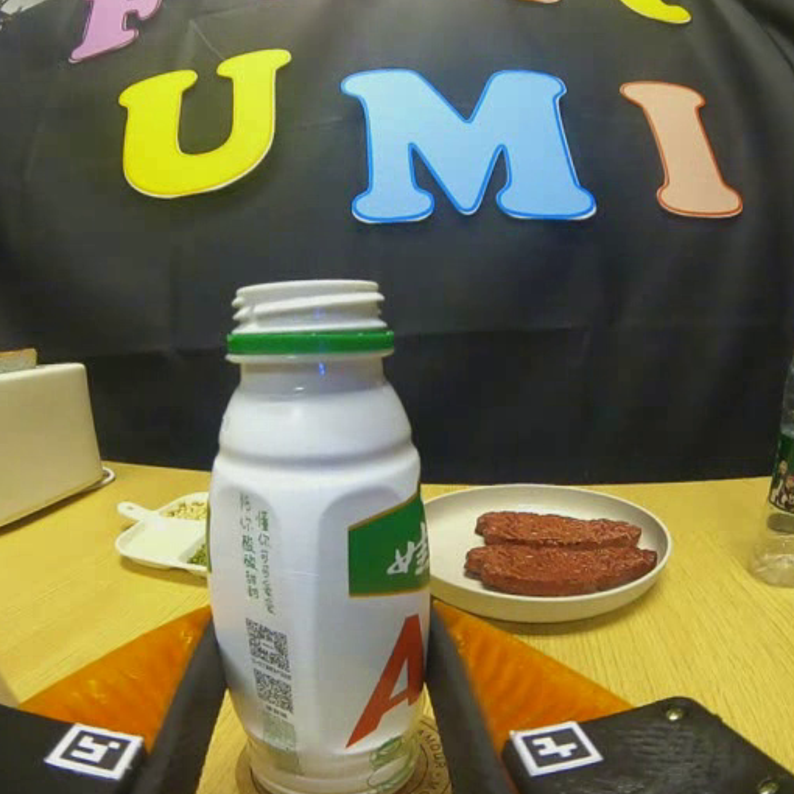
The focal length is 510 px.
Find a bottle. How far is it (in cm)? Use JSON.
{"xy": [315, 492], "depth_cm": 9.6}
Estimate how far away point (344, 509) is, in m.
0.097
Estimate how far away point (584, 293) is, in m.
0.618
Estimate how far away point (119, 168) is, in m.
0.724
